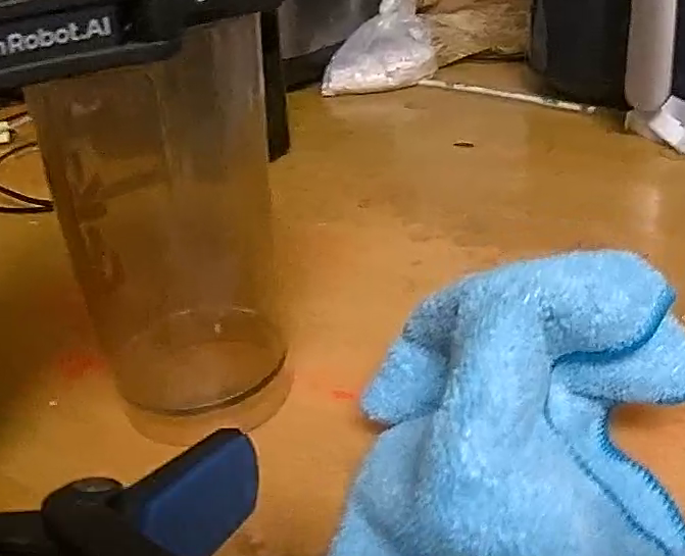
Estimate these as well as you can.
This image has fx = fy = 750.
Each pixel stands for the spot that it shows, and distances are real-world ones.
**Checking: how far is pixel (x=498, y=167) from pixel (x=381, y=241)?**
~127 millimeters

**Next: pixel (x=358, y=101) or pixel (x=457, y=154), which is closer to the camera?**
pixel (x=457, y=154)

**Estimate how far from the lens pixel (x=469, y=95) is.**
~652 millimeters

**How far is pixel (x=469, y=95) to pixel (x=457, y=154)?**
~149 millimeters

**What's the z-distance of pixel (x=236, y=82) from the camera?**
~238 millimeters

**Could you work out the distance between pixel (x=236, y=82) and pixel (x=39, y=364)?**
~187 millimeters

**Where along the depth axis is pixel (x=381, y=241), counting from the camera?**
~422 millimeters

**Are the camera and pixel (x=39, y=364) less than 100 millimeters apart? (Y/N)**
N

